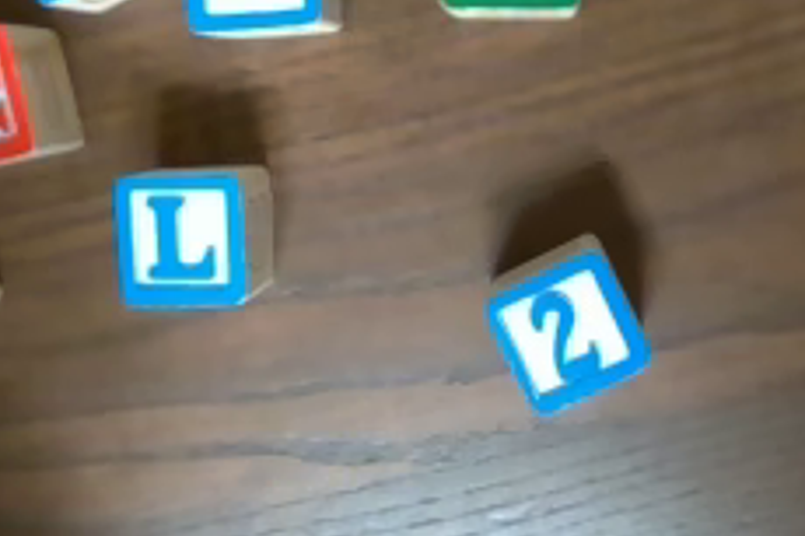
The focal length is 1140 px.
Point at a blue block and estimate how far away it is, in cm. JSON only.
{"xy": [561, 317], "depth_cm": 25.7}
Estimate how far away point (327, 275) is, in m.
0.29
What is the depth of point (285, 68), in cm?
28.2
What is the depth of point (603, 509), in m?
0.30
